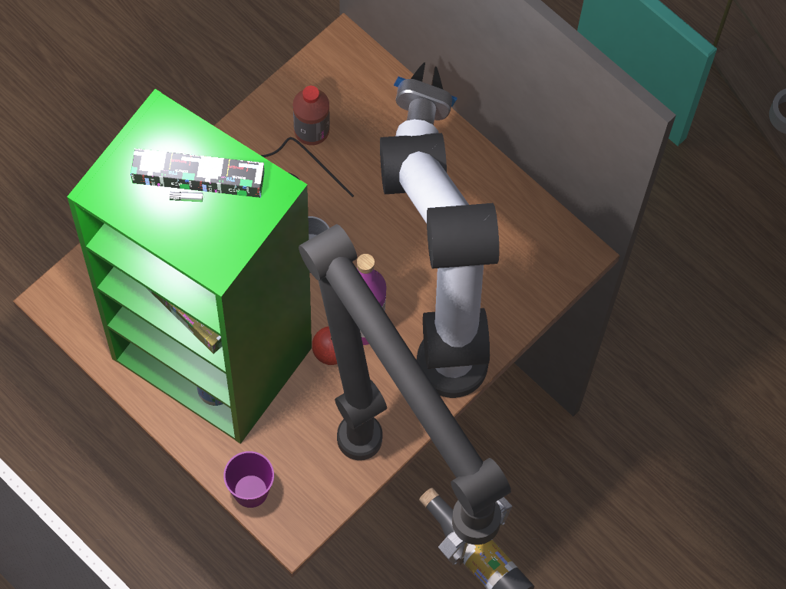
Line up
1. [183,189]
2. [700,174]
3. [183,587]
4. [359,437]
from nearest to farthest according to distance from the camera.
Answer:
[183,189] → [359,437] → [183,587] → [700,174]

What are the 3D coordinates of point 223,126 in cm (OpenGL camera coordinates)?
(-32.2, 31.9, -405.6)

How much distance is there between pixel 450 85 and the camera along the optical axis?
13.168ft

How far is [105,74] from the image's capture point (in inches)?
201.33

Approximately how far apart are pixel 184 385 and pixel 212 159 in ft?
2.429

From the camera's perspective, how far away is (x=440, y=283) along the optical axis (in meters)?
3.576

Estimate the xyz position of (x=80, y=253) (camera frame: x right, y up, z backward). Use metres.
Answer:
(-0.579, 0.076, -3.950)

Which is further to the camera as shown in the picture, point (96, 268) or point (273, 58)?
point (273, 58)

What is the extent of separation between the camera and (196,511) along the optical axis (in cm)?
471.0

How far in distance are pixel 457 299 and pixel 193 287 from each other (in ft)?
1.574

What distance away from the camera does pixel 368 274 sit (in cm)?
365.0

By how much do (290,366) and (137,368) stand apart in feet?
0.922

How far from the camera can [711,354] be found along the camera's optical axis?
4.882m

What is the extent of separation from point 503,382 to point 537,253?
91.3 centimetres

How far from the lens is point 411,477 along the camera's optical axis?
15.594ft

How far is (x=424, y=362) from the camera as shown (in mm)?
3849

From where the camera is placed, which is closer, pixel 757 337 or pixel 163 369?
pixel 163 369
